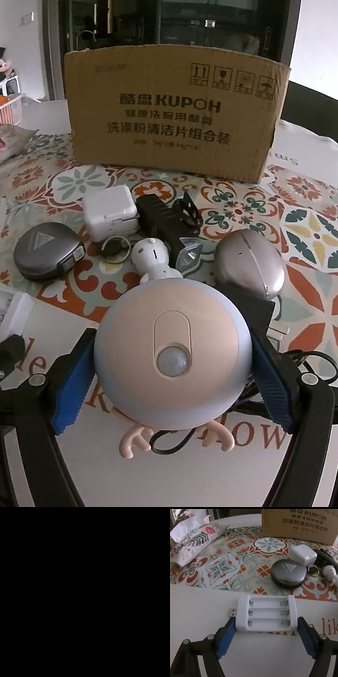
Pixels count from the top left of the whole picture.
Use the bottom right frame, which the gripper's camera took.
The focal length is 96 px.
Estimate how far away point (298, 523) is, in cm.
19.1
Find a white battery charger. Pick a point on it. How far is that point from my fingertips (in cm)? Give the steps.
Where the fingertips would meet: pixel (266, 618), depth ≈ 13.1 cm
White battery charger: pixel (266, 613), depth ≈ 12.1 cm
Forward = object depth − fingertip depth = 12.1 − 13.1 = -1.0 cm
Right of the fingertips ≈ 0.0 cm
Down from the fingertips ≈ -0.9 cm
Straight-line distance = √(forward² + right² + down²) = √((-1.0)² + 0.0² + (-0.9)²) = 1.3 cm
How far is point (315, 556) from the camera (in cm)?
15.8
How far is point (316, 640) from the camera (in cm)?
6.7
